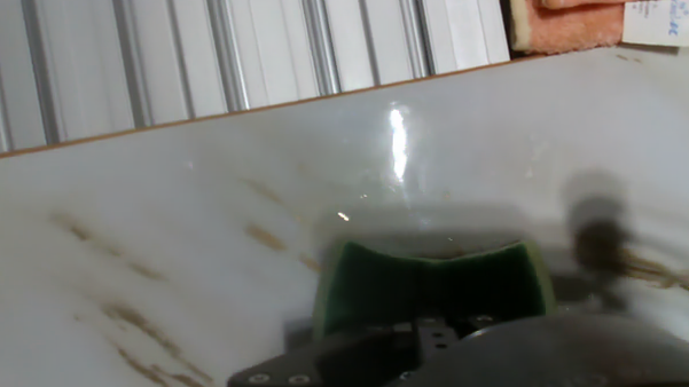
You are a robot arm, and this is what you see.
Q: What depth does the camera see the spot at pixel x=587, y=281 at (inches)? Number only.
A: 9.3
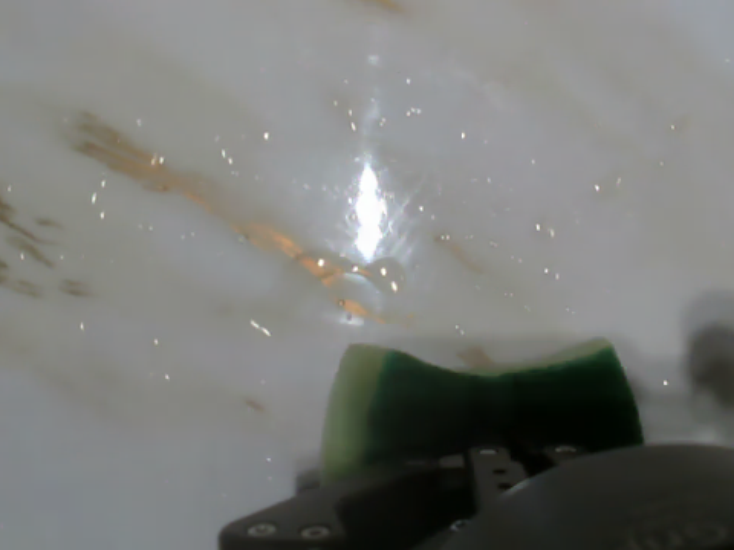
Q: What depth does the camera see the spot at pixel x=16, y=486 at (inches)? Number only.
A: 9.2
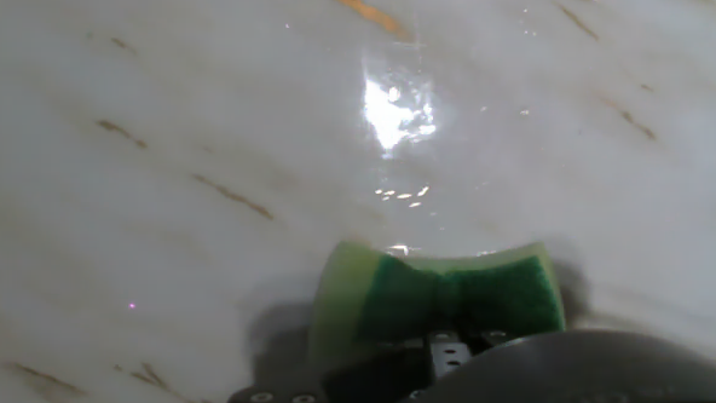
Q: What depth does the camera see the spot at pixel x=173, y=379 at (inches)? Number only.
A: 9.0
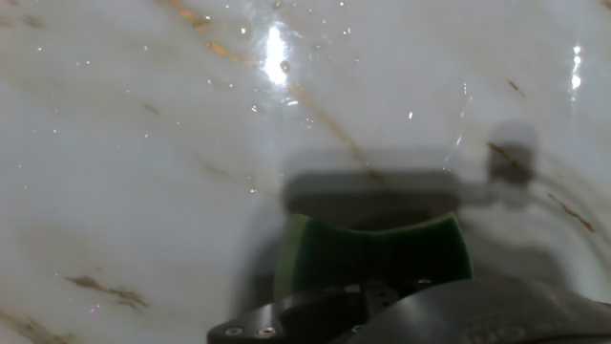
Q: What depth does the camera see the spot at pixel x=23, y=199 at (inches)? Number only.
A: 9.1
